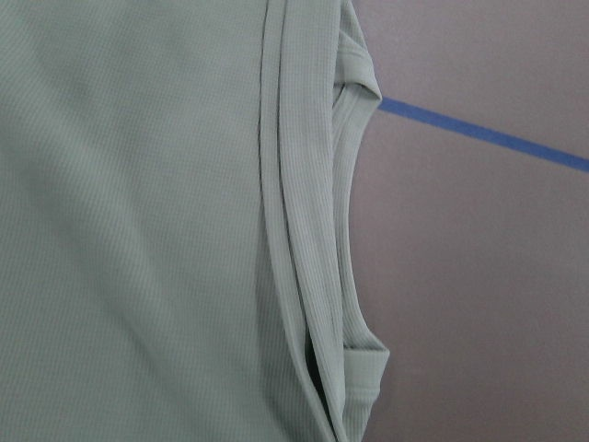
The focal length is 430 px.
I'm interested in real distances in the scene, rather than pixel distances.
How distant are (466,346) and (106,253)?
0.685 ft

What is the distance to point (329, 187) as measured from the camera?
247mm

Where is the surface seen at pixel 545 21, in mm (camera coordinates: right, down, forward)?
(196, -155, 332)

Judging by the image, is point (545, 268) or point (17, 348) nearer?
point (17, 348)

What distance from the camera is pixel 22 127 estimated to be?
215mm

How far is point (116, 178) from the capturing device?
221mm

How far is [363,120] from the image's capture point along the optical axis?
270 mm

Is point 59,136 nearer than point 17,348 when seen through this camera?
No

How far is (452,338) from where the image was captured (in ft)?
0.828

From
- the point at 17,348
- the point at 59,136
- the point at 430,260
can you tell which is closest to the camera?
the point at 17,348

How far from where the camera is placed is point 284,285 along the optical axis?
0.231 meters

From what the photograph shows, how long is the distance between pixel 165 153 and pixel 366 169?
11.9 cm

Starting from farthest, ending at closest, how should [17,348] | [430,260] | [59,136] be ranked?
[430,260], [59,136], [17,348]

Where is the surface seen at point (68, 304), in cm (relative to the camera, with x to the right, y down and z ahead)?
(-10.9, 4.1, 20.4)

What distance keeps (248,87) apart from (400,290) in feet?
0.494

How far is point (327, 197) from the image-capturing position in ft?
0.805

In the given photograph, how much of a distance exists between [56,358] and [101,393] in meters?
0.027

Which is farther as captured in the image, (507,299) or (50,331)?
(507,299)

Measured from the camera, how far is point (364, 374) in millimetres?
230

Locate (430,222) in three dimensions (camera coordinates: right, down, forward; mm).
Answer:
(84, 2, 266)

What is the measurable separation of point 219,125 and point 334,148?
70 millimetres

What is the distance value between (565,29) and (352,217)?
0.815 feet

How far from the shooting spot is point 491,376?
0.253 metres
